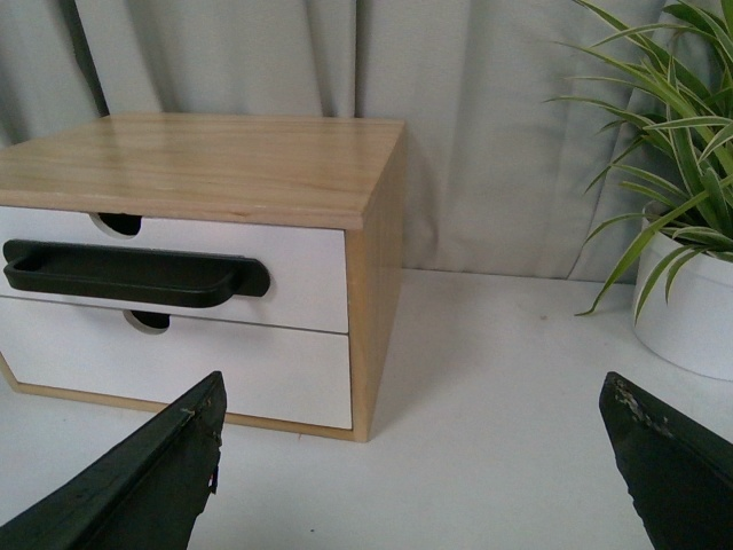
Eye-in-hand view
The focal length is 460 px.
> Need depth of the can at 373,190 from the camera.
I don't see any can in this image.
> From the camera, how far is the point at 213,312?
Roughly 13.1 in from the viewpoint.
> Looking at this photo, is the point at 338,73 farther from the camera than the drawer at 297,259? (Y/N)
Y
> I want to know how far the point at 346,25 is from the camera.
Looks like 17.9 in.
